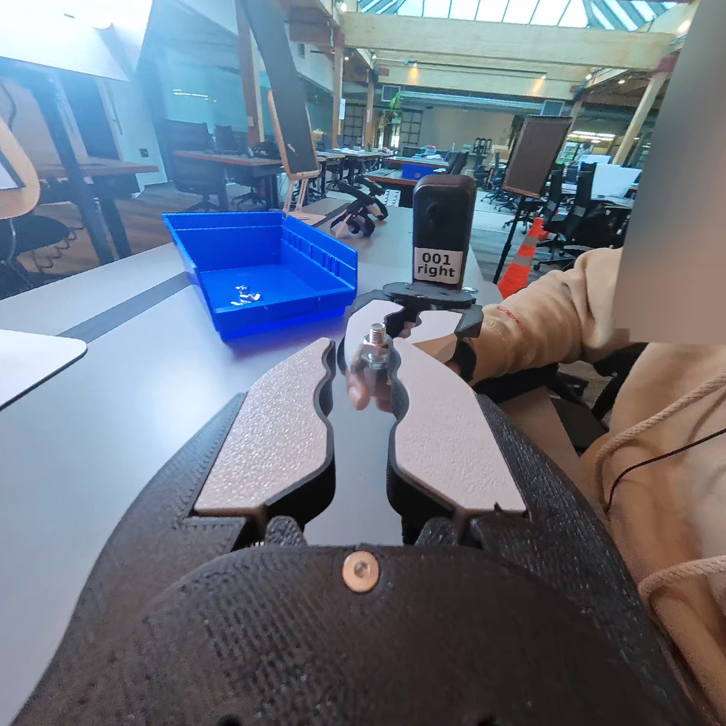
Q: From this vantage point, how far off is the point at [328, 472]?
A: about 0.073 meters
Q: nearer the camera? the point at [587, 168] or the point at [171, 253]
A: the point at [171, 253]
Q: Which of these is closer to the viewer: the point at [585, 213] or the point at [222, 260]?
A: the point at [222, 260]
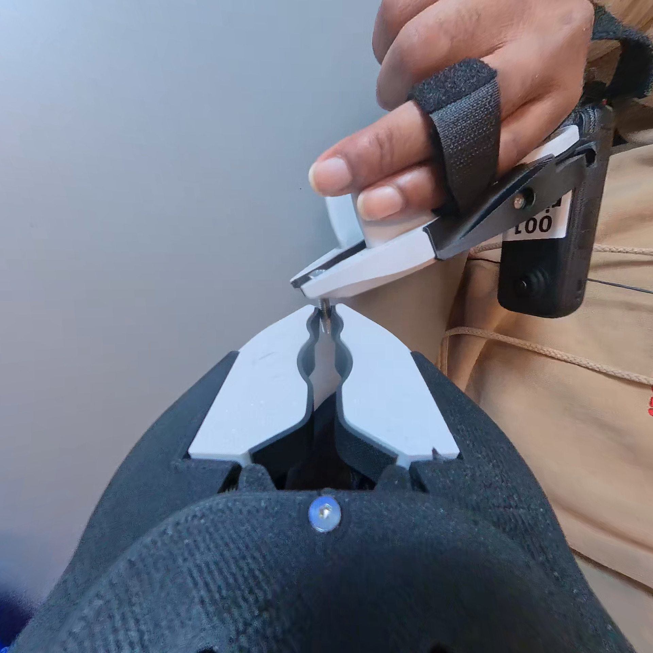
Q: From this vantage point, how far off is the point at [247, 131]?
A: about 0.163 meters
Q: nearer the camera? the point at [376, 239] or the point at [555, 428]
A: the point at [376, 239]
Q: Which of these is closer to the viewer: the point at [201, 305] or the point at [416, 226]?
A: the point at [416, 226]
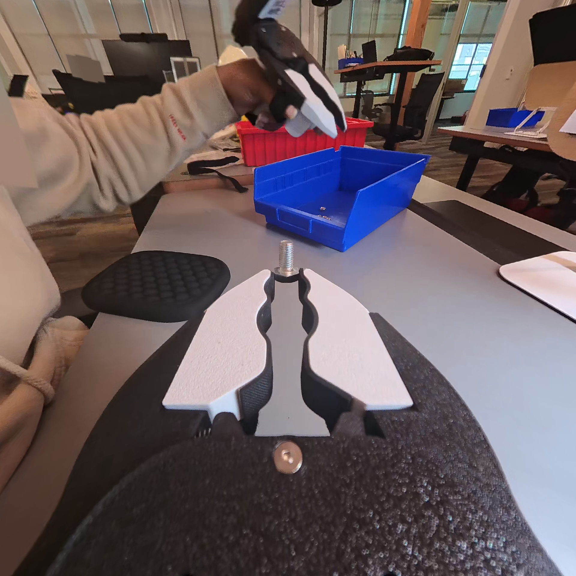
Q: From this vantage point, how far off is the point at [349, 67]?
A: about 3.096 meters
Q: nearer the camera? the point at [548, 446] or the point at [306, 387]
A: the point at [306, 387]
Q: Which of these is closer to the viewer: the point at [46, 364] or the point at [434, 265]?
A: the point at [46, 364]
